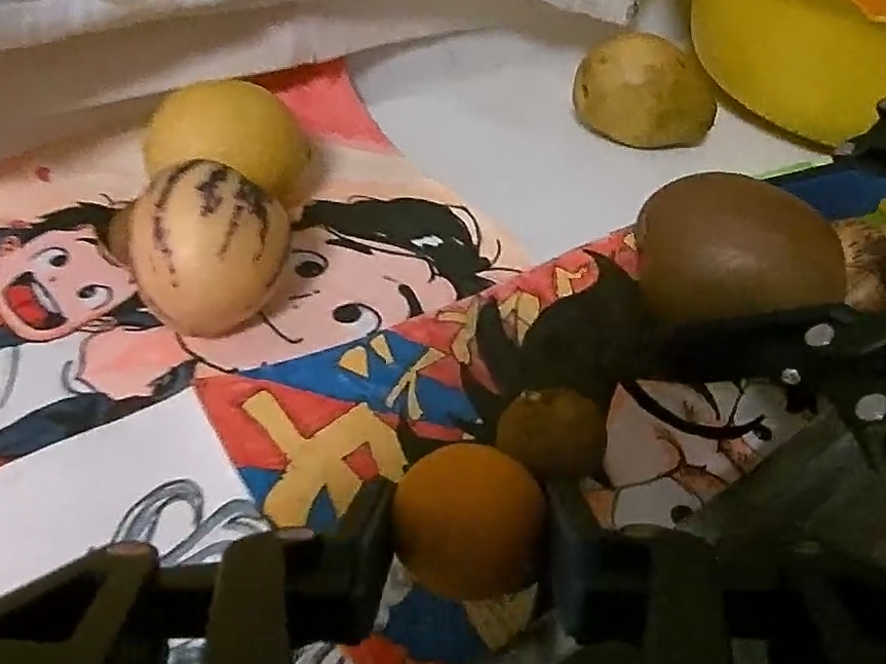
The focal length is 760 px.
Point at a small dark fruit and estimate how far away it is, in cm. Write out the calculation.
Location: (548, 429)
Edge pixels: (495, 435), (606, 435)
Span in the image = 606 - 495 = 111 px
Real span: about 3.1 cm
Distance from the camera = focal length * real span / span in the image = 760 * 3.1 / 111 = 21.2 cm
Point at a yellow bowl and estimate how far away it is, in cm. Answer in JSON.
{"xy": [798, 65], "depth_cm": 34.3}
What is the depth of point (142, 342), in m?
0.24
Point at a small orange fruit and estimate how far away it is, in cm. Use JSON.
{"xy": [468, 522], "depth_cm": 13.9}
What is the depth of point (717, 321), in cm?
19.4
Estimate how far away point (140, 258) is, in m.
0.22
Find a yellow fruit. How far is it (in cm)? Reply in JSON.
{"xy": [228, 141], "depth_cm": 25.5}
